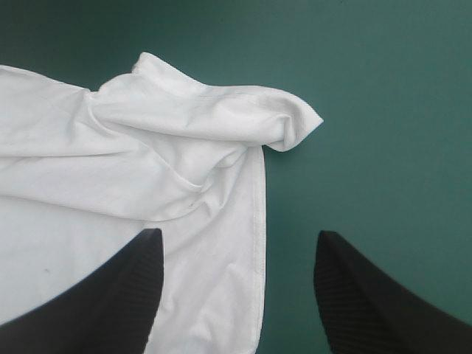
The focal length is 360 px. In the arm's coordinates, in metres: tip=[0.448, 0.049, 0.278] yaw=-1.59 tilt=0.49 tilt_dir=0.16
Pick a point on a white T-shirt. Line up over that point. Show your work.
White T-shirt: pixel (158, 149)
Going straight down, the gripper lands at: (256, 224)
Gap right in the image ≈ -0.085 m
Gap up in the image ≈ 0.063 m
Image right, in the arm's axes = (cos(yaw), sin(yaw)) = (cos(-1.59), sin(-1.59)) = (-0.019, -1.000)
Image up, in the arm's axes = (-sin(yaw), cos(yaw)) = (1.000, -0.019)
Move = gap right × image right + gap up × image up = -0.085 × (-0.019, -1.000) + 0.063 × (1.000, -0.019) = (0.065, 0.084) m
Goal = tip + move = (0.448, 0.049) + (0.065, 0.084) = (0.513, 0.133) m
Distance to move = √(0.065² + 0.084²) = 0.106 m
Lined up before moving (within 0.02 m)? 0.106 ≥ 0.02, so no
